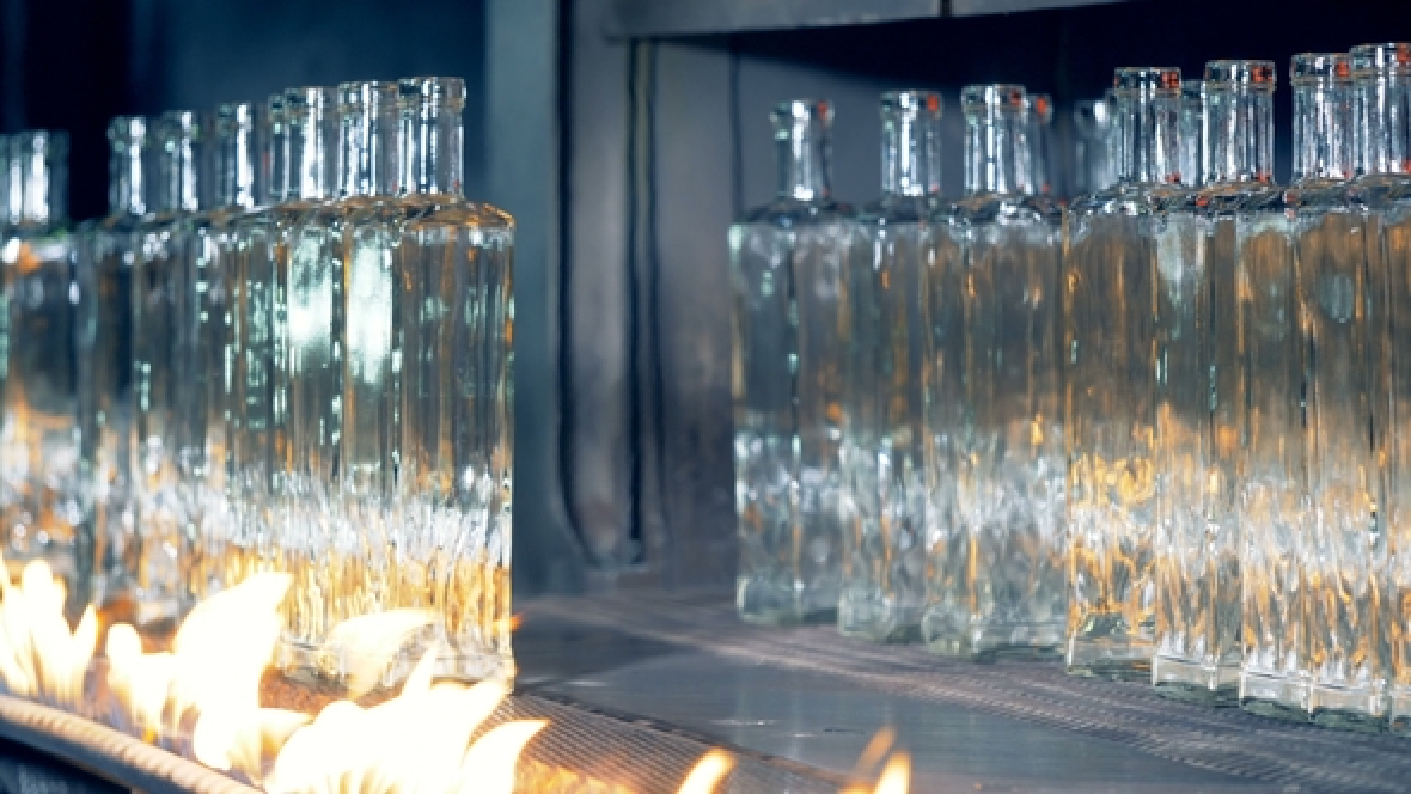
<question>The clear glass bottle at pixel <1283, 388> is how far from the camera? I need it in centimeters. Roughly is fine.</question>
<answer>139 cm</answer>
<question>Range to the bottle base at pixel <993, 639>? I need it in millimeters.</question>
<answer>1579 mm</answer>
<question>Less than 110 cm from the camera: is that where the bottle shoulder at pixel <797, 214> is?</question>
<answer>no</answer>
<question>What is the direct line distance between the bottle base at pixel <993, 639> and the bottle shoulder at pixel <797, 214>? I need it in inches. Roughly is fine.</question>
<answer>11 in</answer>
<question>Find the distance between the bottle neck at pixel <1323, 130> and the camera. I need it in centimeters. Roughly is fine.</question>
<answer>138 cm</answer>
